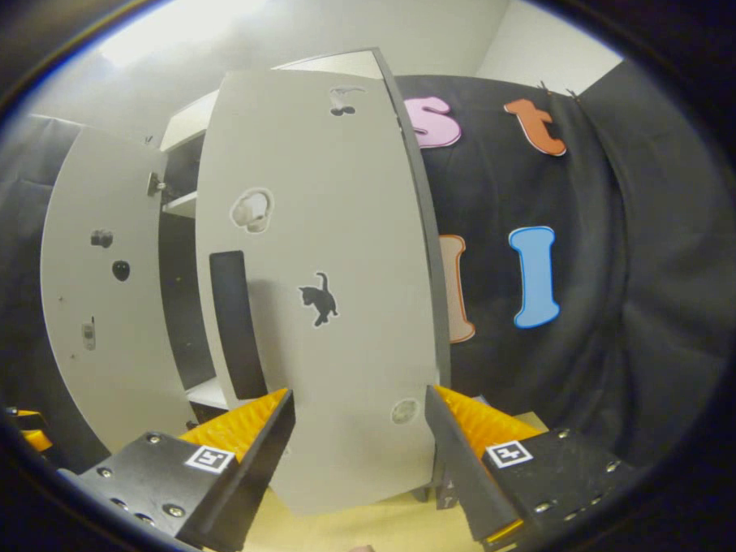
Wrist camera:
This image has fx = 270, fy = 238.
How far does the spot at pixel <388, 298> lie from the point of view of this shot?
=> 28.8 cm.
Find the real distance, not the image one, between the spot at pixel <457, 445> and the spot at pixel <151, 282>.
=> Straight line: 53.9 cm.
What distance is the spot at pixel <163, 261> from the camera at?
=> Around 41.6 cm.
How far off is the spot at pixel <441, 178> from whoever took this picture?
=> About 64.9 cm.
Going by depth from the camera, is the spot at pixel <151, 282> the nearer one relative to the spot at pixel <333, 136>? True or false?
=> false
